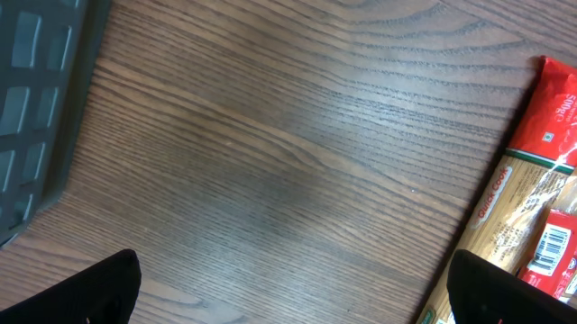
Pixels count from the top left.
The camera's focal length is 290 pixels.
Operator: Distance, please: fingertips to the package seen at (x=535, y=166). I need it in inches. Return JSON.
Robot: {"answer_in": 7.8}
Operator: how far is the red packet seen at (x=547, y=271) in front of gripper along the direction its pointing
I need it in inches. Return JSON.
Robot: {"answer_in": 2.7}
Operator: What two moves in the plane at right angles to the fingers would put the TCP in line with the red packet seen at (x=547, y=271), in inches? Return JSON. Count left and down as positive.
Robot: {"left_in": -6.6, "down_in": 2.9}
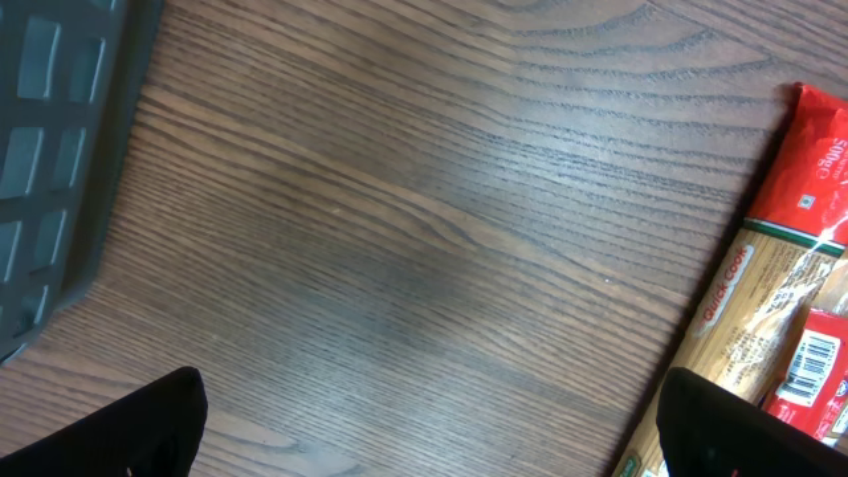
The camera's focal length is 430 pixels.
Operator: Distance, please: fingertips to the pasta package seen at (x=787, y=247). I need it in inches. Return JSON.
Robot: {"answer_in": 7.7}
